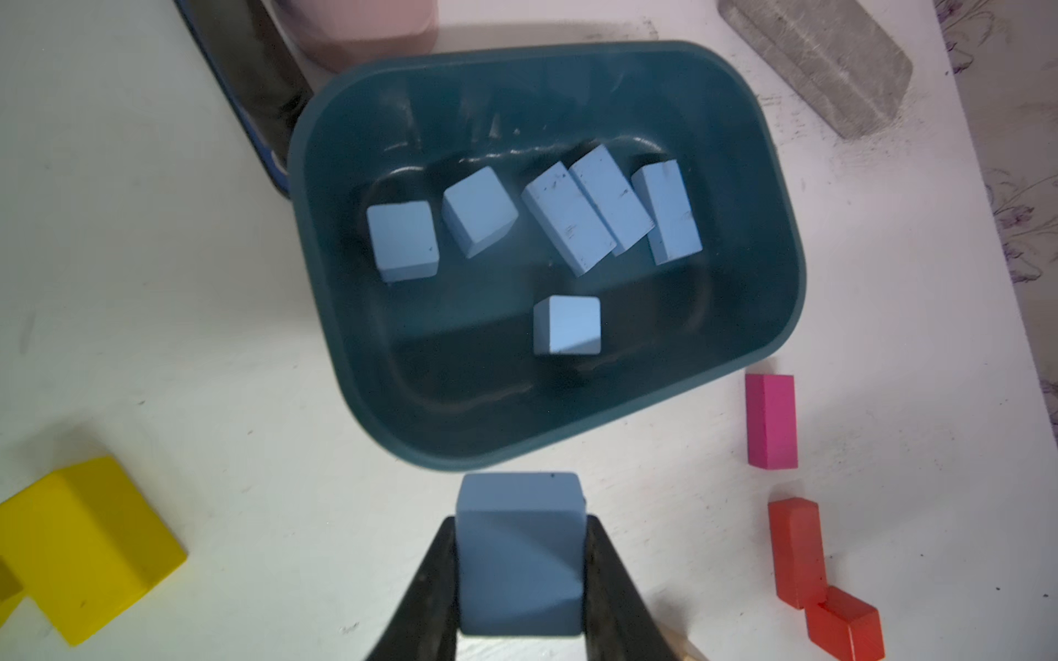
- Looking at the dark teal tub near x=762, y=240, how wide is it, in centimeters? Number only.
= 16.6
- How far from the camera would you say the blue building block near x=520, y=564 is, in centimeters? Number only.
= 8.4
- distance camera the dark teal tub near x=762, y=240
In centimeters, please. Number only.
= 22.6
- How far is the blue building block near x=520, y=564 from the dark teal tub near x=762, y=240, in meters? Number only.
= 0.226
